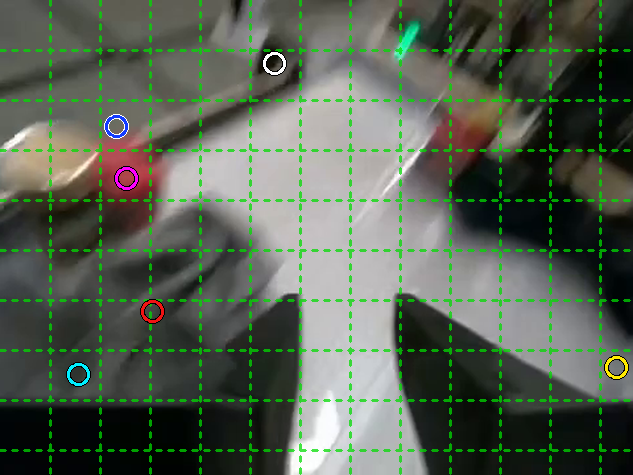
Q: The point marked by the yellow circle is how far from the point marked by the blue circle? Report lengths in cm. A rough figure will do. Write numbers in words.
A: One hundred seventy-four centimetres
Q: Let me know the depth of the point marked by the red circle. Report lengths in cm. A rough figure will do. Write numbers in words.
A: Thirty-one centimetres
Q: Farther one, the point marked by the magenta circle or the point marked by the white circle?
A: The point marked by the white circle
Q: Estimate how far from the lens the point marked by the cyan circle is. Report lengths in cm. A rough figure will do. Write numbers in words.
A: Thirty centimetres
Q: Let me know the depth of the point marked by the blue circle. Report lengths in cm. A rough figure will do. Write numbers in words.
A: One hundred sixty-seven centimetres
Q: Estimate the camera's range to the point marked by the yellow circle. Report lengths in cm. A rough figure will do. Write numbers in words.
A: Forty-nine centimetres
